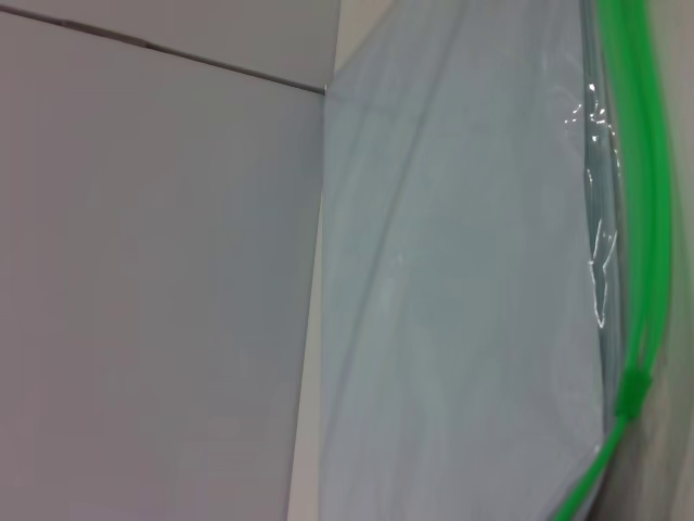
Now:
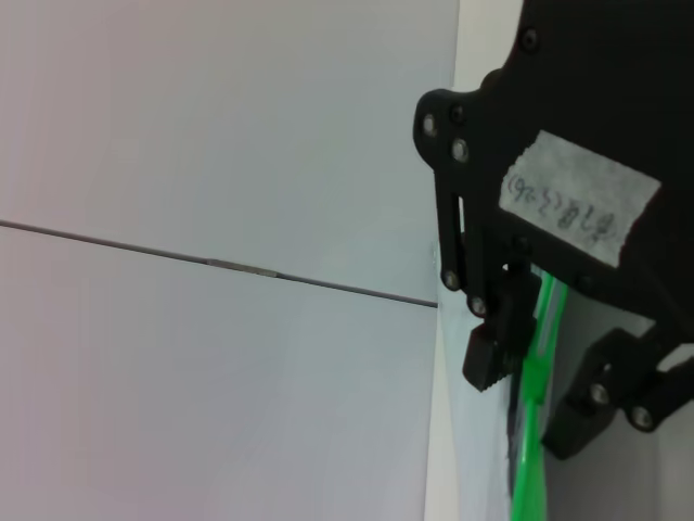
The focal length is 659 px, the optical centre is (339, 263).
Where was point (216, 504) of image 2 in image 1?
[84, 285]
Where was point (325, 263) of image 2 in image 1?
[202, 35]
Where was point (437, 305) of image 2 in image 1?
[325, 92]
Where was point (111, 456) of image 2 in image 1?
out of view
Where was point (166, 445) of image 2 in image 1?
[23, 223]
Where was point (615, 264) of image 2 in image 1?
out of view
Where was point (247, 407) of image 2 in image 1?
[116, 189]
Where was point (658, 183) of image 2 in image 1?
out of view
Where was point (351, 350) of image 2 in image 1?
[233, 134]
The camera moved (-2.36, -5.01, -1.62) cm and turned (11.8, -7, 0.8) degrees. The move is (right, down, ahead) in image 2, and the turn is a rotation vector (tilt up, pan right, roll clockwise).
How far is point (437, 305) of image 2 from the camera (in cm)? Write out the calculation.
In image 1: (325, 92)
Lens distortion: small
Corrected for the turn = (325, 92) rotated by (-11.8, 7, -0.8) degrees = (404, 231)
Shift in y = 231 − 305 = -74 px
Pixels from centre = 231 − 263 = -32 px
Depth = (focal length × move down − pixels from centre × move ahead) ÷ shift = (659 × (-5.01) − (-32) × (-1.62)) ÷ (-74) = (-3301.59 − 51.84) ÷ (-74) = -3353.43 ÷ (-74) = 45.3 cm
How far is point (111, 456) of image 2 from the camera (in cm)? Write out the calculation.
In image 1: out of view, so can't triangulate
Depth by eye ≈ 37.6 cm
